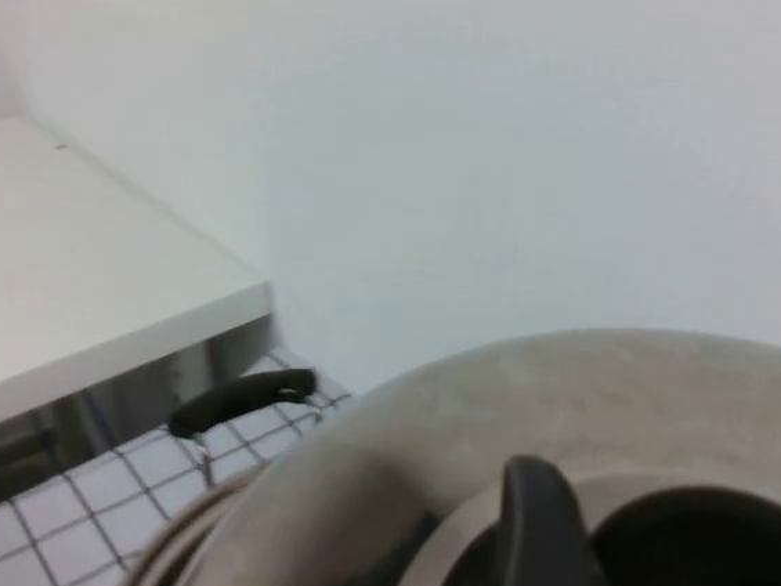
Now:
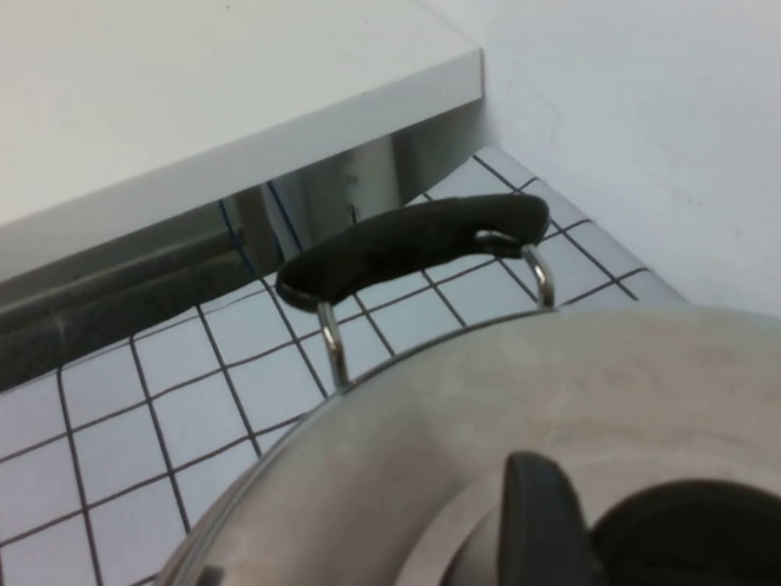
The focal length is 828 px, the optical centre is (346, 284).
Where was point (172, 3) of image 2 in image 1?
[28, 244]
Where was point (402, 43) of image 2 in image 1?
[213, 274]
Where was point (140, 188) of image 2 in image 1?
[18, 385]
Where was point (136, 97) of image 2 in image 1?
[7, 317]
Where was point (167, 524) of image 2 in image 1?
out of view
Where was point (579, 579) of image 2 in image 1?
on the gripper
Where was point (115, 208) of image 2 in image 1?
out of view
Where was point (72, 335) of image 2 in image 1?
out of view
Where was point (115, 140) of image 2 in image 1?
out of view
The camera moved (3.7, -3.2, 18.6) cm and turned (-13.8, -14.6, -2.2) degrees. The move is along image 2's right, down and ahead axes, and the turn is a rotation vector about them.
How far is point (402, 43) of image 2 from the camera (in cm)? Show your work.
In image 1: (213, 274)
Lens distortion: small
Without the rotation = (213, 274) rotated by (13.8, 14.6, 2.2) degrees = (430, 69)
Disparity in x = 430 - 402 = 28 px
Pixels from centre = 430 - 346 = 84 px
Depth = (focal length * move right - pixels from centre * move ahead) / disparity = (828 * 3.7 - 84 * 18.6) / 28 = (3063.6 - 1562.4) / 28 = 1501.2 / 28 = 53.6 cm
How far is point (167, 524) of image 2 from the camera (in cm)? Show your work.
In image 1: out of view, so can't triangulate
Estimated depth ~ 36.7 cm
